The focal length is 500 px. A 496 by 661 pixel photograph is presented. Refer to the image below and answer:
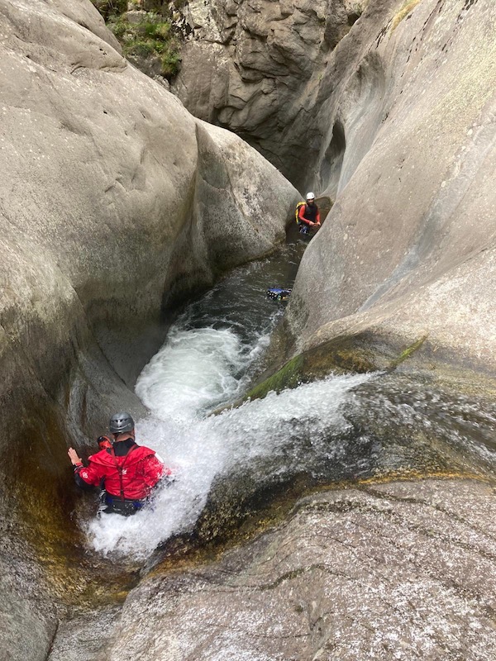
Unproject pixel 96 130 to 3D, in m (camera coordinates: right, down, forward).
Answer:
(-2.09, -2.76, 6.94)

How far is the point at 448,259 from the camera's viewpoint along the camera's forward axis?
5.82 meters

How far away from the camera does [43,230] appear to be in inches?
223

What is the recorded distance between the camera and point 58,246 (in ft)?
19.1

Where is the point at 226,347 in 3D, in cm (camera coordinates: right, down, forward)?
(-38, 30, 897)

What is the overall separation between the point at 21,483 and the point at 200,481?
1.50 m

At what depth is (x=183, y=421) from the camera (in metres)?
6.82

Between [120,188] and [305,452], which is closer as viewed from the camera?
[305,452]

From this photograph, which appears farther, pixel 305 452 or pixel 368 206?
pixel 368 206

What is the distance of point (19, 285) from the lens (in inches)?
187

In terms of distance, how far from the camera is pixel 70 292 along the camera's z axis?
18.7 feet

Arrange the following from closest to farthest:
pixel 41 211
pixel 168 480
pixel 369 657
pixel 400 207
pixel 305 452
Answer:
1. pixel 369 657
2. pixel 305 452
3. pixel 168 480
4. pixel 41 211
5. pixel 400 207

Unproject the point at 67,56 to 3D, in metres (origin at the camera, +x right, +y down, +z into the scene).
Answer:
(-2.53, -3.84, 7.04)

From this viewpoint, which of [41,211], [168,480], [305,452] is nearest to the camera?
[305,452]

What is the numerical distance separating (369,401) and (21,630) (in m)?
3.09

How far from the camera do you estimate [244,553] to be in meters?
3.44

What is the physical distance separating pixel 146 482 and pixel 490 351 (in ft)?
11.4

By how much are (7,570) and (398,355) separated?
12.7 ft

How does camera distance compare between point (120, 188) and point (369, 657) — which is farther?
point (120, 188)

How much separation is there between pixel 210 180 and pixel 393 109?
157 inches

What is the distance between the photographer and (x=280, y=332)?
8.92 m

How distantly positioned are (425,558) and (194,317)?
24.5 feet

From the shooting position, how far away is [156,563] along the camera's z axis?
3.88 meters
